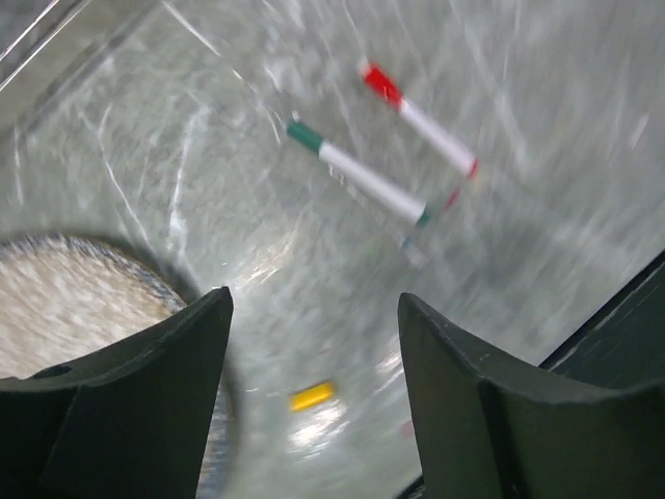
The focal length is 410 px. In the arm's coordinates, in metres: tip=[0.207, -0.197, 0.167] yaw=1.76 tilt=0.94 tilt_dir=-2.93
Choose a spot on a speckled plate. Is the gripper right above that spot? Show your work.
Speckled plate: at (75, 295)
Where the gripper would land: (330, 288)
Offset right in the image: about -0.195 m
Offset up in the image: about -0.008 m
Image right, in the arm's axes = (cos(yaw), sin(yaw)) = (cos(1.76), sin(1.76)) = (-0.188, 0.982)
Image up, in the arm's axes = (-sin(yaw), cos(yaw)) = (-0.982, -0.188)
Move = offset right * image right + offset up * image up = -0.195 * (-0.188, 0.982) + (-0.008) * (-0.982, -0.188) = (0.045, -0.190) m
New position = tip + move = (0.207, -0.197) + (0.045, -0.190) = (0.252, -0.387) m
Distance to move = sqrt(0.045^2 + (-0.190)^2) = 0.195 m
Lined up (within 0.02 m)? 0.195 >= 0.02, so no
